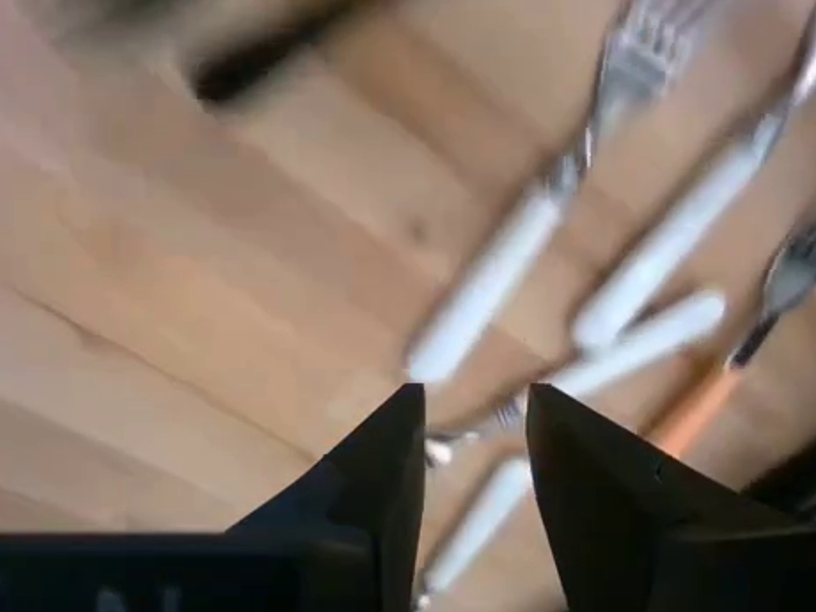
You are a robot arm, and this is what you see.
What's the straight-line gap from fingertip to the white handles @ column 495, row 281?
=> ~93 mm
